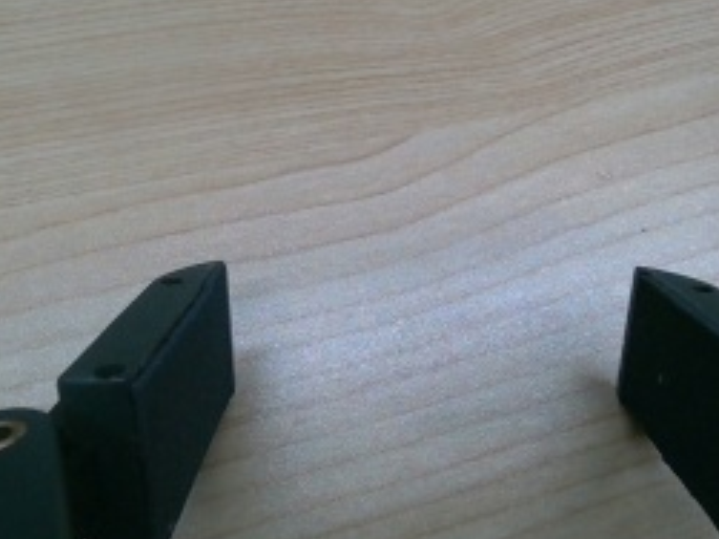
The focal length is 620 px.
**Question:** Estimate the camera's range to pixel (674, 15).
[A] 15.7 cm
[B] 3.4 cm
[C] 7.3 cm
[D] 1.6 cm
**Answer:** A

**Question:** Guess how far pixel (691, 250) is from the lens.
[A] 8.9 cm
[B] 12.5 cm
**Answer:** B

**Question:** How far does the camera sit from pixel (244, 531)?
[A] 21.5 cm
[B] 2.1 cm
[C] 4.6 cm
[D] 10.0 cm
**Answer:** D

